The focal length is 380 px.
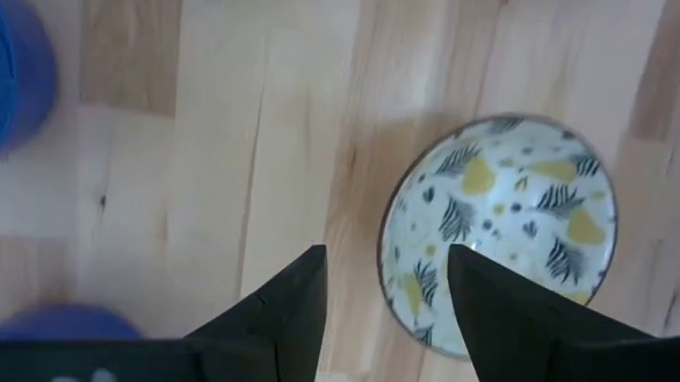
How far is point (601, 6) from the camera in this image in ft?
0.696

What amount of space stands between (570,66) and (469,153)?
82mm

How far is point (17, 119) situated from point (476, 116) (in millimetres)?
225

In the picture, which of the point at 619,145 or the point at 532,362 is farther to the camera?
the point at 619,145

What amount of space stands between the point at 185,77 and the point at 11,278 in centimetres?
14.6

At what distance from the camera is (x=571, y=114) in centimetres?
22.3

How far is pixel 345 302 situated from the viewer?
23.3cm

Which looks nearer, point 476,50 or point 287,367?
point 287,367

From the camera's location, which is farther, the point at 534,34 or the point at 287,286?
the point at 534,34

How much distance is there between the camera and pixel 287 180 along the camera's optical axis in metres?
0.214

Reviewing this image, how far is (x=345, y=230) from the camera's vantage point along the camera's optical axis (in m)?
0.223

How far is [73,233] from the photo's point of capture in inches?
8.16

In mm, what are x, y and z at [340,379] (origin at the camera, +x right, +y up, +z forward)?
(0, -122, 243)

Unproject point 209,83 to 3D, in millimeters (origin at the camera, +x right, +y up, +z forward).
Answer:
(-69, 57, 199)

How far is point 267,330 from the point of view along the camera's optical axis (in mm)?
61

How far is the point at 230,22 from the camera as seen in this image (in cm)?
19.4

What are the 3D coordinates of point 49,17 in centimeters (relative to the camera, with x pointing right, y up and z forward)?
(-14.1, 8.4, 18.6)

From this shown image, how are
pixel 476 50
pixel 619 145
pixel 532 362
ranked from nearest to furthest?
1. pixel 532 362
2. pixel 476 50
3. pixel 619 145

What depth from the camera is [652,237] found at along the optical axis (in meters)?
0.247

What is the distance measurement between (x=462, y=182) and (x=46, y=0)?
0.234m

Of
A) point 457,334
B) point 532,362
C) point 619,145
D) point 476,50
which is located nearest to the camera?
point 532,362

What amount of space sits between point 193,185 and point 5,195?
9.5 centimetres

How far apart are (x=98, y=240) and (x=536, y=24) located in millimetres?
275
